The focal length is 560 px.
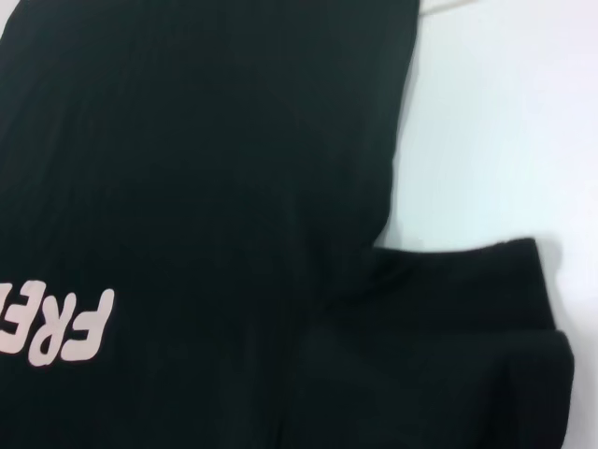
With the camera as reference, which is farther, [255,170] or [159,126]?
[159,126]

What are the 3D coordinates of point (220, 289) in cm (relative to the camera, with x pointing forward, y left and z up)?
(33.4, 5.0, -3.7)

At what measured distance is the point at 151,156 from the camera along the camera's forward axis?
0.431 m

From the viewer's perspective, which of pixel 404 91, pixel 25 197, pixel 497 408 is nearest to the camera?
pixel 497 408

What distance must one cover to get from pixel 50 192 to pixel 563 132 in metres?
0.389

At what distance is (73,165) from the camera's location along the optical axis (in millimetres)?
477

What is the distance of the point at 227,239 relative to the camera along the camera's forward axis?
1.150ft

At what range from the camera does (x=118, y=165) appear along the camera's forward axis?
0.447 meters

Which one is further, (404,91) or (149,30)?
(149,30)

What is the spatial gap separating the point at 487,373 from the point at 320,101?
0.207 meters

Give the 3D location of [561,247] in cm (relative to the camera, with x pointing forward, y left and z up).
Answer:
(25.3, -11.4, -0.9)

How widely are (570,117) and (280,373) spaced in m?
0.192

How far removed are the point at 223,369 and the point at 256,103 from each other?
0.628 ft

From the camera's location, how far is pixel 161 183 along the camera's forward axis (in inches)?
16.12

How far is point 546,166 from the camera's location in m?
0.274

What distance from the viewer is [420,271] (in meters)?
0.279

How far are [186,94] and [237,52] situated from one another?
0.052m

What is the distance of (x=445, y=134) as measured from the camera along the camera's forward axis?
312mm

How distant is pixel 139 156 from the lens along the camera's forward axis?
43.9cm

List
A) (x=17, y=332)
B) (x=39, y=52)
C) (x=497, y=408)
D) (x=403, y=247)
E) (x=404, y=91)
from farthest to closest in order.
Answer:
(x=39, y=52)
(x=17, y=332)
(x=404, y=91)
(x=403, y=247)
(x=497, y=408)

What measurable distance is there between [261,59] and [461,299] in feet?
0.819

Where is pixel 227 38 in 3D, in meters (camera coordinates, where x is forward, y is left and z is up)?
(0.459, 0.062, 0.151)

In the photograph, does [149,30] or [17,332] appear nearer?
[17,332]
